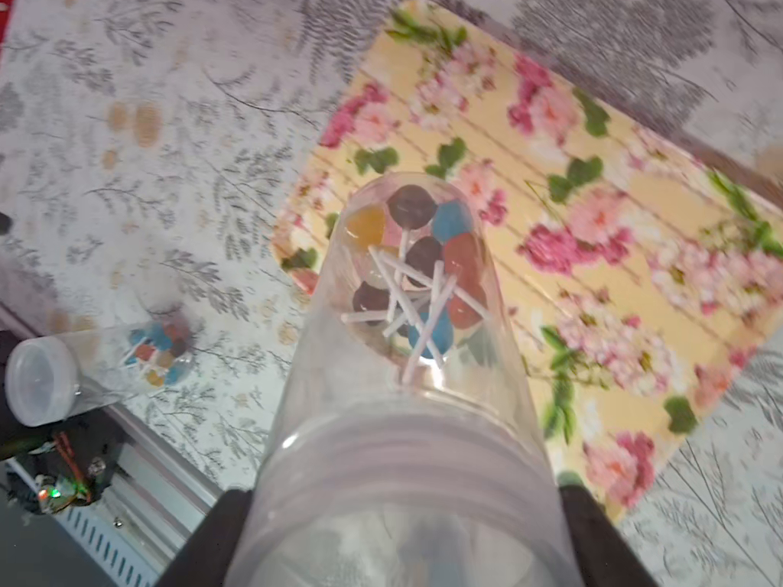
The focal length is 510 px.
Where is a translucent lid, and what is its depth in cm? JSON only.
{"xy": [43, 381], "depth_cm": 35.0}
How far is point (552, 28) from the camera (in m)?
0.34
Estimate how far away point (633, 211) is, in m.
0.32
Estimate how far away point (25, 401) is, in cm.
35.1
